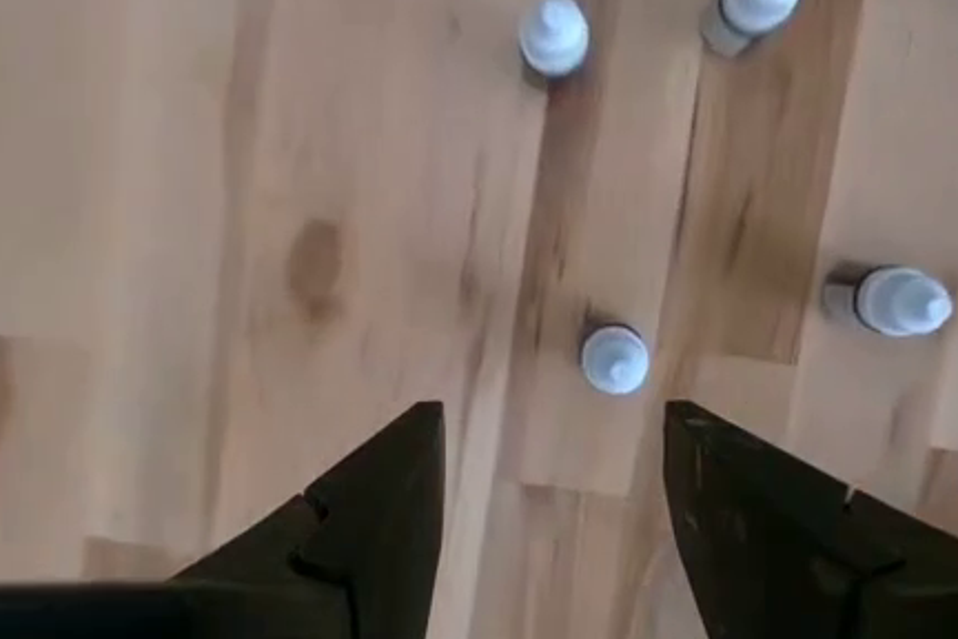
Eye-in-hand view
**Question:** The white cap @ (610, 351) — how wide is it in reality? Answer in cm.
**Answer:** 1.8 centimeters

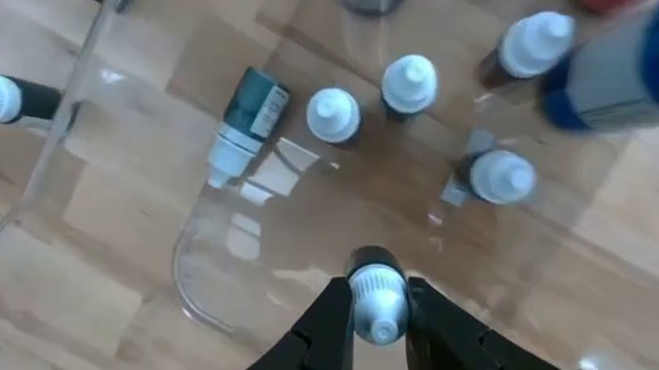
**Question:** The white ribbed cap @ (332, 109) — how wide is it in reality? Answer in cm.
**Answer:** 1.7 centimeters

